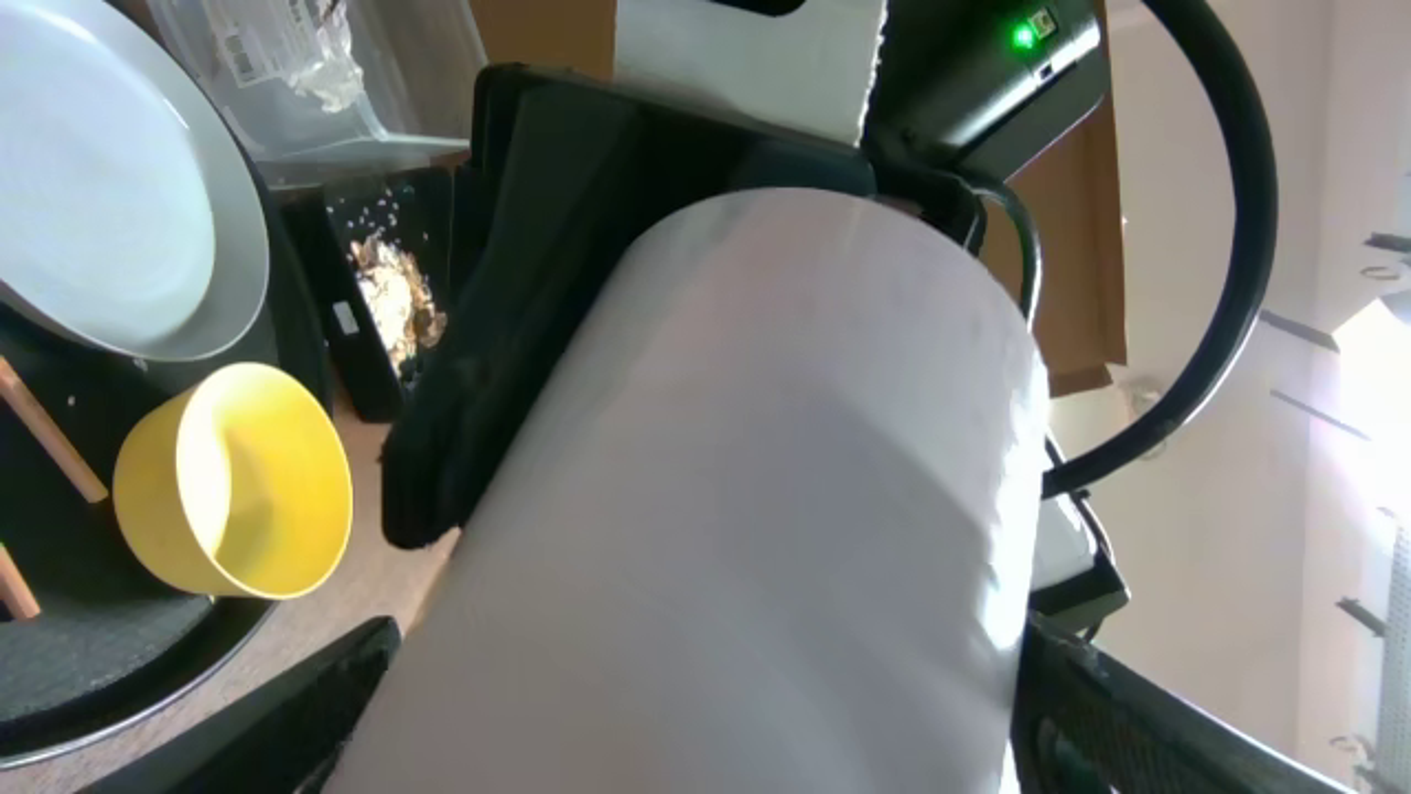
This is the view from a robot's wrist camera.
- Planning a pinch grasp on the yellow bowl: how wide is it in mm?
- 114 mm
- Depth reading at the yellow bowl in mm?
- 386 mm
- Estimate the distance from the camera to the round white plate. In mm, please.
- 363 mm
